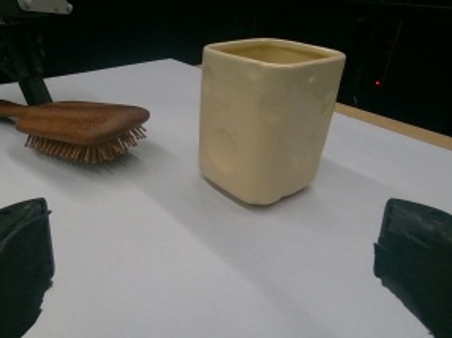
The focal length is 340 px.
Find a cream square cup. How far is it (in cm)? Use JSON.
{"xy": [269, 78], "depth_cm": 20.9}
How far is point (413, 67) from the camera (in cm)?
157.2
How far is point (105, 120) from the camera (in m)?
0.294
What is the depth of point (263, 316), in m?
0.185
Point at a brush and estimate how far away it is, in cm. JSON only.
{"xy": [86, 131], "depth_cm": 28.7}
